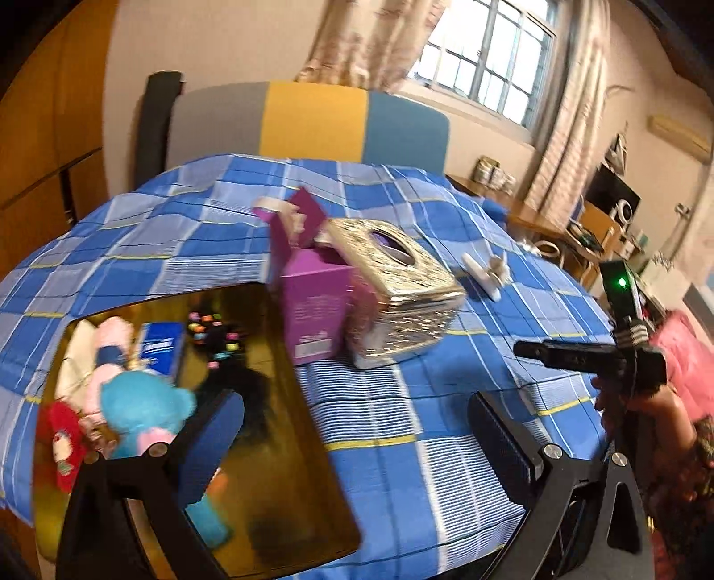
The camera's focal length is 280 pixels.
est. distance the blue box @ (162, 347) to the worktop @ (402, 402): 25.2 cm
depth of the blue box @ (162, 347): 22.5 cm
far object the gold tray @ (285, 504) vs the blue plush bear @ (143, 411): the gold tray
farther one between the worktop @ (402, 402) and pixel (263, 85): pixel (263, 85)
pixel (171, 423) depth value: 16.8 cm
